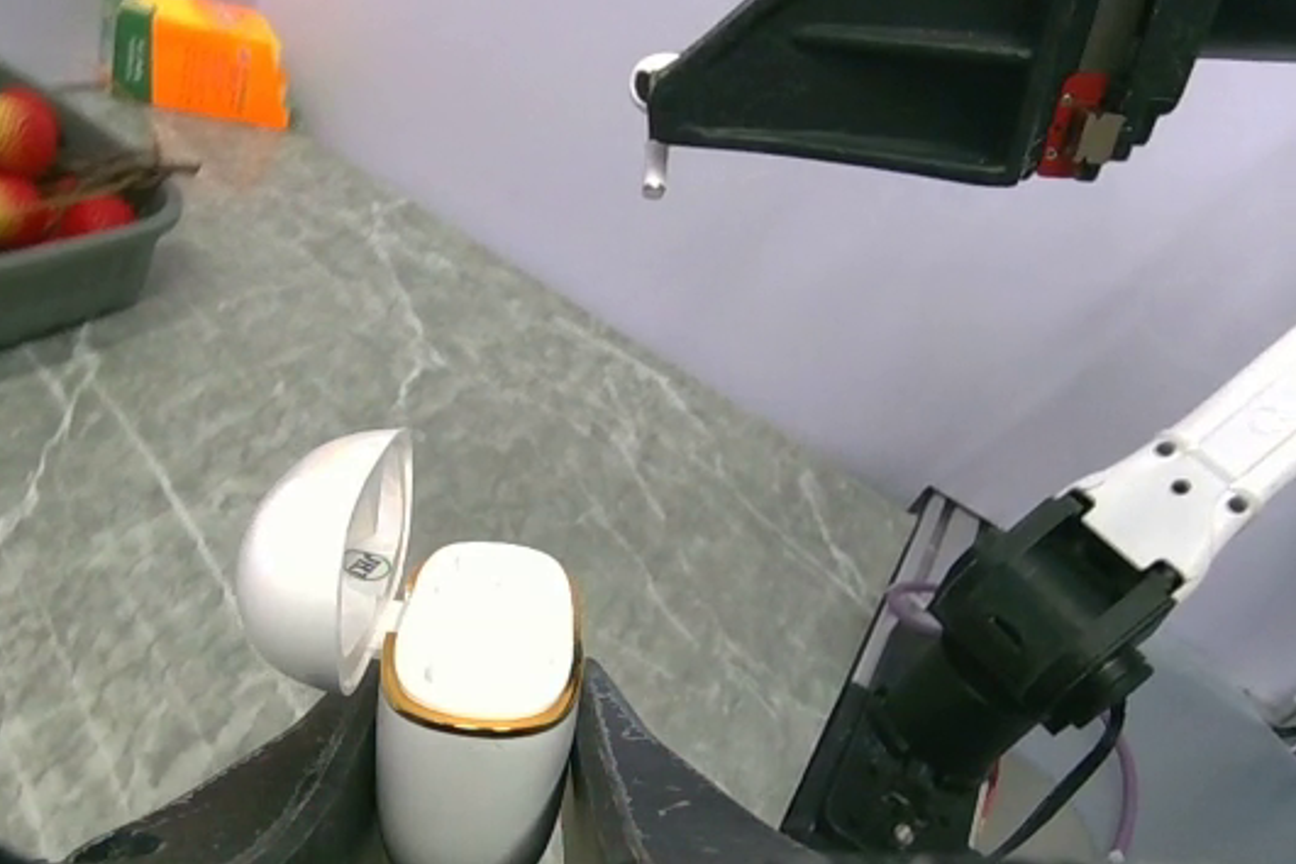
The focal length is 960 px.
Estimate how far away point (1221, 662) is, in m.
0.69
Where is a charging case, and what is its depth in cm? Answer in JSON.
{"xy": [477, 648], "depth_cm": 11.0}
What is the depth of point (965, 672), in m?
0.45
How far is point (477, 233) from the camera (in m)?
0.83
